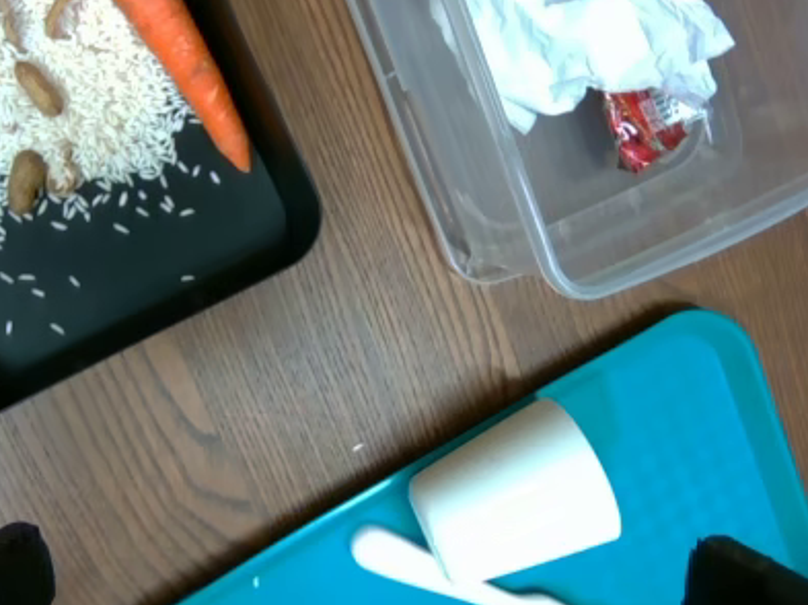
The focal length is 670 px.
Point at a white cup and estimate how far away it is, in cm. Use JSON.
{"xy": [512, 499], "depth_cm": 31.9}
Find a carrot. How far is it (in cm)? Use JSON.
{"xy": [184, 52], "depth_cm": 28.3}
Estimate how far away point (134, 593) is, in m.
0.333
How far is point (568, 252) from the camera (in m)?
0.366
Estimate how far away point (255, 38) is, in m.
0.318
